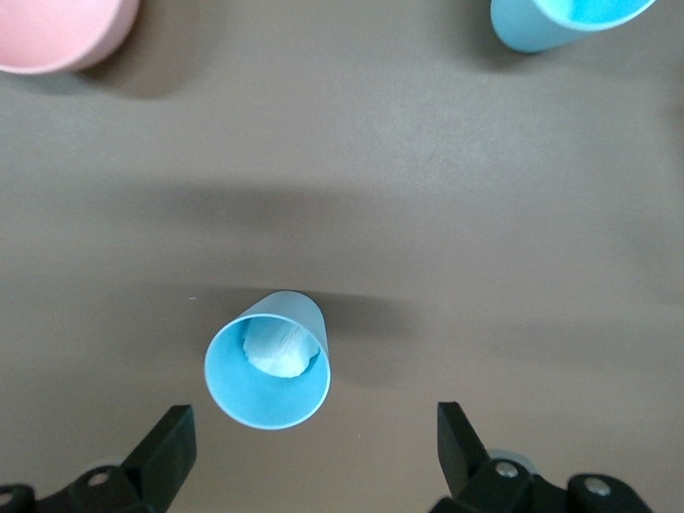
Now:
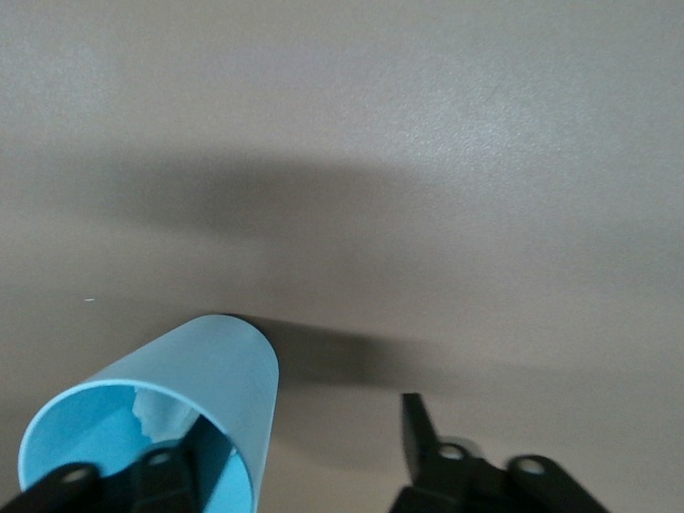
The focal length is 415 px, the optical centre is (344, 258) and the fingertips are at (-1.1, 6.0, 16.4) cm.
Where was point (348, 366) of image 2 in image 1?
[370, 320]
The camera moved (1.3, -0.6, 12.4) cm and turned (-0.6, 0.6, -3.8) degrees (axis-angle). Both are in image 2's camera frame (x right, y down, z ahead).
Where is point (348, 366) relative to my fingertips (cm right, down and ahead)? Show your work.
Same point in image 1: (370, 320)
Lens distortion: small
Corrected for the turn = (370, 320) rotated by (0.6, -0.6, 3.8) degrees = (362, 317)
Parallax in y = 317 - 366 = -49 px
Pixels from centre = 317 - 258 = 59 px
Depth = (focal length * move down - pixels from centre * move ahead) / parallax = (415 * (-0.6) - 59 * 12.4) / (-49) = (-249 - 731.6) / (-49) = -980.6 / (-49) = 20.0 cm
Right of the camera = (x - centre x) * depth / focal length = (348 - 344) * 20.0 / 415 = 0.2 cm
Down from the camera = (y - centre y) * depth / focal length = (366 - 258) * 20.0 / 415 = 5.2 cm
Offset = (right, down, depth) - fingertips = (0.2, 5.2, 20.0) - (-1.1, 6.0, 16.4) = (1.3, -0.8, 3.6) cm
If I closed now, would that point be between the fingertips? no
